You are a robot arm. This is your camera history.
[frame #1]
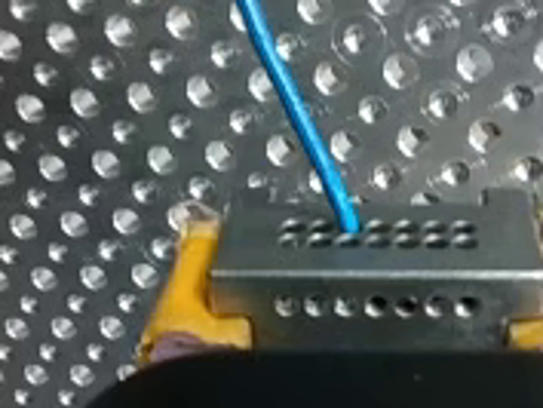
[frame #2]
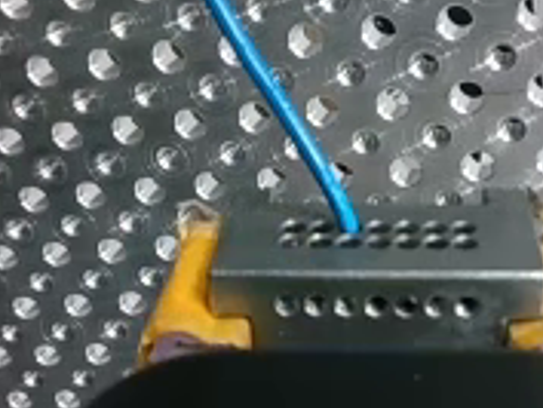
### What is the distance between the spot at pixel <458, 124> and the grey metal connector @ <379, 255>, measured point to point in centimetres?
About 12.6 centimeters.

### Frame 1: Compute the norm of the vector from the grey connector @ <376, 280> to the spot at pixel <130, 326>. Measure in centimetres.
About 21.5 centimeters.

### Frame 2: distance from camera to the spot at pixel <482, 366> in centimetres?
About 8.1 centimeters.

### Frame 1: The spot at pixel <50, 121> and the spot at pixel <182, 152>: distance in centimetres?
About 4.4 centimeters.

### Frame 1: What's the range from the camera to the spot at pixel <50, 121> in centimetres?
About 29.0 centimeters.

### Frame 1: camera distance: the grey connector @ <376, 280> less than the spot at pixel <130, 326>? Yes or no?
Yes.

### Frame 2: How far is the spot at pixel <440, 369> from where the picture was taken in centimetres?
About 8.2 centimeters.

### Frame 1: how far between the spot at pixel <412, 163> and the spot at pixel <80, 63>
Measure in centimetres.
About 10.2 centimeters.

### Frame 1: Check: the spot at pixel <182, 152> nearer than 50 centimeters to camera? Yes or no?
Yes.

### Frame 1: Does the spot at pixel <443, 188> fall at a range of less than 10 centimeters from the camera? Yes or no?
No.

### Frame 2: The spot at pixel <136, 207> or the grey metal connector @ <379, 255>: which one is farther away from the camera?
The spot at pixel <136, 207>.

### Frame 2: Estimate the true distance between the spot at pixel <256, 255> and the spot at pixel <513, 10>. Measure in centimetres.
About 12.5 centimeters.

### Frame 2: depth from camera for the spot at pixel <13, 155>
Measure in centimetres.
About 28.9 centimeters.

